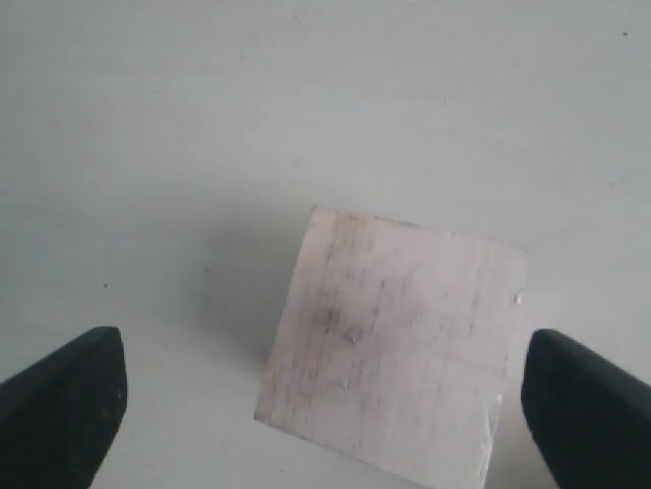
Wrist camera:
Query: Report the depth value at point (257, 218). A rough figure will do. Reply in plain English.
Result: Looks like 11in.
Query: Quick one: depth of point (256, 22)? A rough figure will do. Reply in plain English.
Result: 13in, roughly.
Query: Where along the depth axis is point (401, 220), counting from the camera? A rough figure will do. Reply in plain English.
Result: Around 10in.
